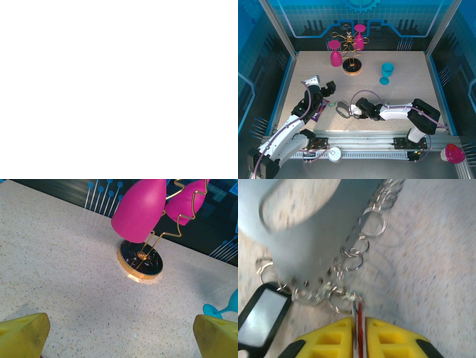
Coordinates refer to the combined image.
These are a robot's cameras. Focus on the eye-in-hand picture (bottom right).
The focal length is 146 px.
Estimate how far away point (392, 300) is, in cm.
14.0
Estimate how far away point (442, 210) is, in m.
0.182
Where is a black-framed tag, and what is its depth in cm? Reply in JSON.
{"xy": [262, 319], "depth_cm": 8.9}
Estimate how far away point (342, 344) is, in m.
0.060
